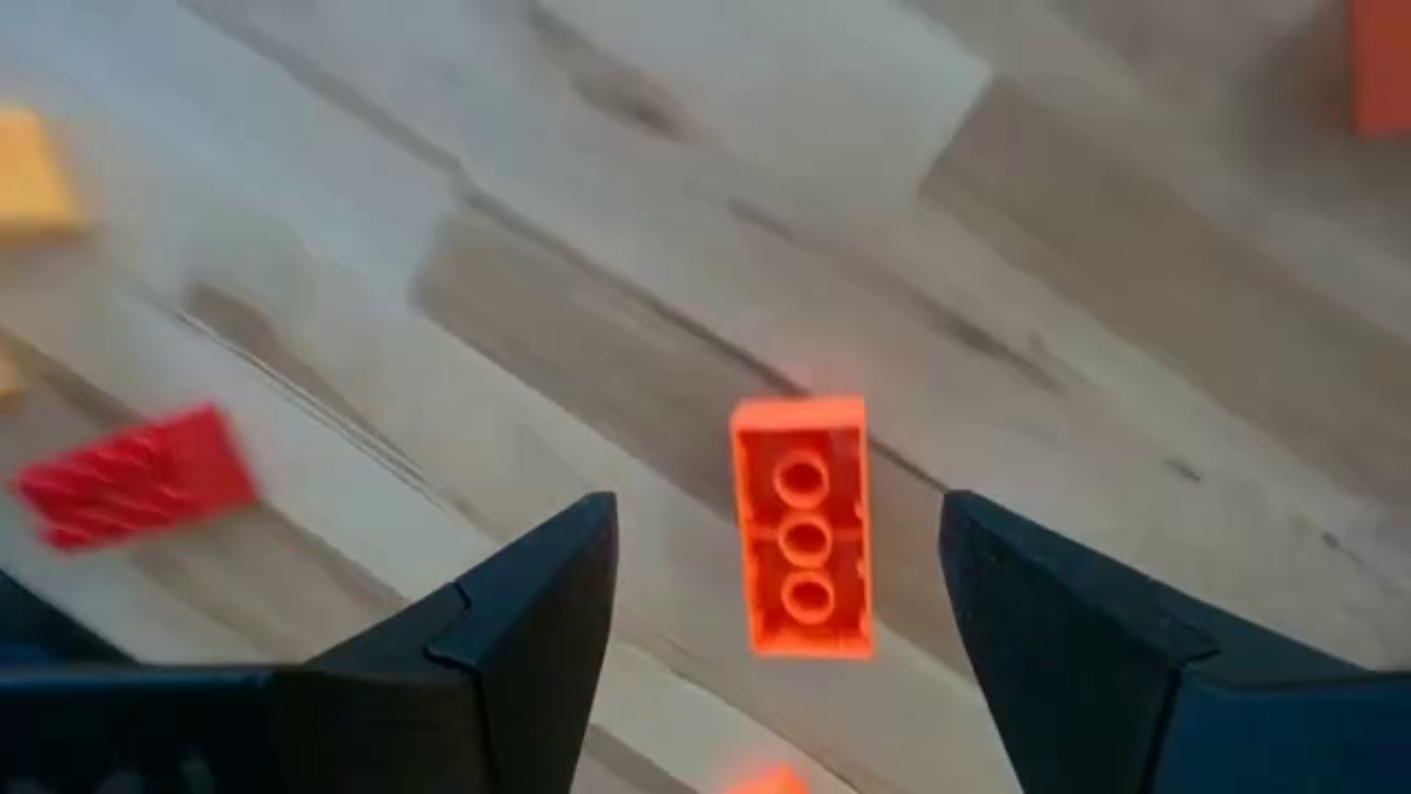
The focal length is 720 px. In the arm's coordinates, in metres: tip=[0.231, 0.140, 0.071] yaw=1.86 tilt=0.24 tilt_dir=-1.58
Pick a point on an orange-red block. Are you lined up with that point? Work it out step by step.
Orange-red block: pixel (803, 526)
Spot straight below the gripper: (820, 425)
Gap right in the picture ≈ -0.002 m
Gap up in the picture ≈ -0.024 m
Picture right, in the arm's axes = (cos(yaw), sin(yaw)) = (cos(1.86), sin(1.86)) = (-0.285, 0.958)
Picture up, in the arm's axes = (-sin(yaw), cos(yaw)) = (-0.958, -0.285)
Move = gap right × picture right + gap up × picture up = -0.002 × (-0.285, 0.958) + (-0.024) × (-0.958, -0.285) = (0.024, 0.005) m
Target = tip + move = (0.231, 0.140) + (0.024, 0.005) = (0.255, 0.145) m
Length of the move = √(0.024² + 0.005²) = 0.025 m
Lined up (within 0.02 m)? 0.025 ≥ 0.02, so no
